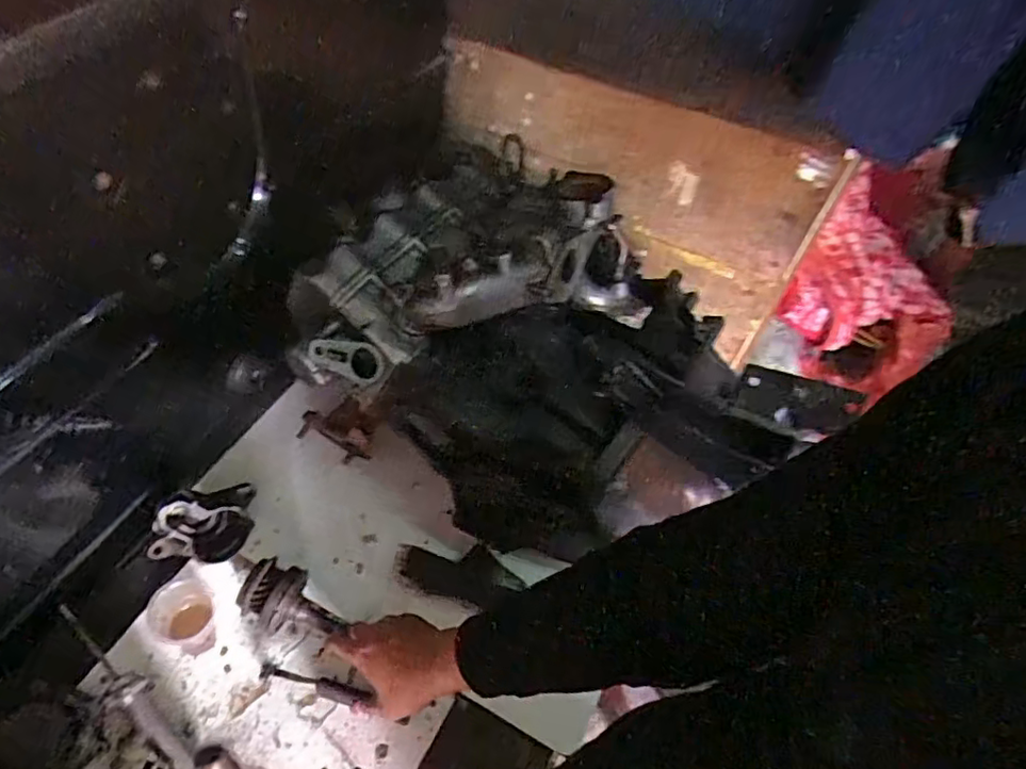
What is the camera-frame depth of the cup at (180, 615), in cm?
71.7
